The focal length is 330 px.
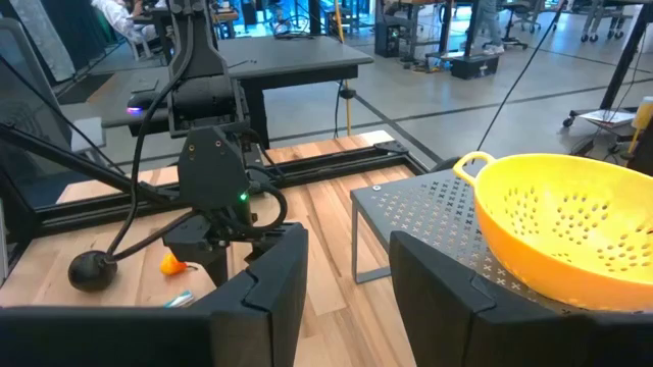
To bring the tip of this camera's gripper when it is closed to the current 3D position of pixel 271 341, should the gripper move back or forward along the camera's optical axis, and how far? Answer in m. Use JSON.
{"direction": "back", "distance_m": 0.049}

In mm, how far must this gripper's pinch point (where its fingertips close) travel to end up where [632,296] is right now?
189

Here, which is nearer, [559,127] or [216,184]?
[216,184]

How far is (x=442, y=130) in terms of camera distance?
2.930 m

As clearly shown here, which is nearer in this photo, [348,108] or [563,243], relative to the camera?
[563,243]

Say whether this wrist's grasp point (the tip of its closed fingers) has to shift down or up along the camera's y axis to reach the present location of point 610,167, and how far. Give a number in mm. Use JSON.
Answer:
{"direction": "up", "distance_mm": 34}

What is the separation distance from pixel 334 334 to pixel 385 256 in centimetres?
15.3

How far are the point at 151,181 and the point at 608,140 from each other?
307.5 centimetres

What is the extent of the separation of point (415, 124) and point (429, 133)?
20.1cm

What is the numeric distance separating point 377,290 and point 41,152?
1.809 ft

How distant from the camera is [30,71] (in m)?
1.204

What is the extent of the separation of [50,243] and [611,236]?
2.535 ft

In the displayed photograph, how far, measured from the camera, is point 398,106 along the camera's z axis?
3481 millimetres

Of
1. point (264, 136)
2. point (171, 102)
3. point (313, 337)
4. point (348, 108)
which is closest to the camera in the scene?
point (171, 102)

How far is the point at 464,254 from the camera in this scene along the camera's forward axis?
0.991 ft

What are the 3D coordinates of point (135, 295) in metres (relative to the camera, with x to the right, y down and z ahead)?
(-0.267, 0.155, 0.466)

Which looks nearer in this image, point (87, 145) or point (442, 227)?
point (442, 227)

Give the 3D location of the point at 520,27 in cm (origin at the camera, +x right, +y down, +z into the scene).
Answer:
(342.5, -275.8, 570.1)

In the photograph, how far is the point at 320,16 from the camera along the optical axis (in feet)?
4.483

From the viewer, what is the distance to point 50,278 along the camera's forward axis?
1.636 feet

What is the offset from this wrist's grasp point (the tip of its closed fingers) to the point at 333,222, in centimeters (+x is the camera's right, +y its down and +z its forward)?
(0.6, 4.6, 47.4)

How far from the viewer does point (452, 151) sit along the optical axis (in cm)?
261.5

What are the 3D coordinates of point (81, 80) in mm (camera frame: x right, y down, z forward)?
(-3429, -1497, 4645)

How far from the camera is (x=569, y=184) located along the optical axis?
0.298 m

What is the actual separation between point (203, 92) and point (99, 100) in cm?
440.3

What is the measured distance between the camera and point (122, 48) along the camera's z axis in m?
5.926

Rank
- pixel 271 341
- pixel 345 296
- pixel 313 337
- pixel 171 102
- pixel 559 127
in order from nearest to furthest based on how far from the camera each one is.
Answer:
pixel 271 341 → pixel 171 102 → pixel 313 337 → pixel 345 296 → pixel 559 127
